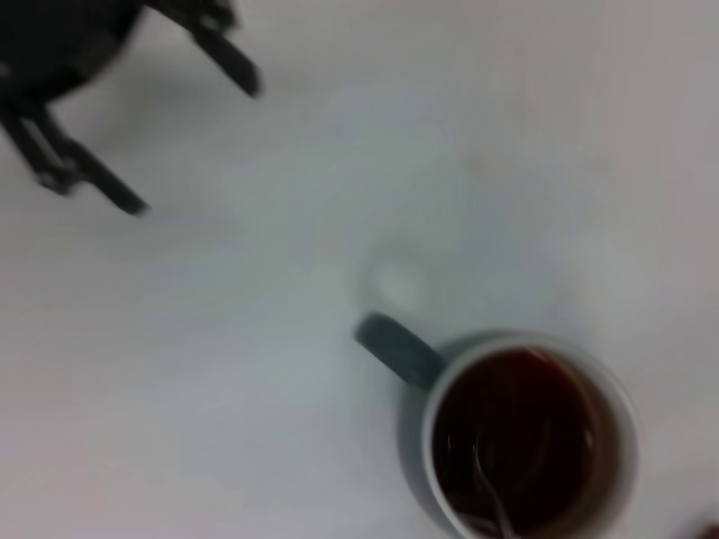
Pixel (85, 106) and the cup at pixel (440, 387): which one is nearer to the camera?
cup at pixel (440, 387)

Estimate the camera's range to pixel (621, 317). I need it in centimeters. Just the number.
33.8

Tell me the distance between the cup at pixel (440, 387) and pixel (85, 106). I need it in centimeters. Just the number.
24.0

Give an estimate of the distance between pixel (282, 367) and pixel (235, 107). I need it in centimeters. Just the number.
13.8

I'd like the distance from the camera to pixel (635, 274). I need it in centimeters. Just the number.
34.1

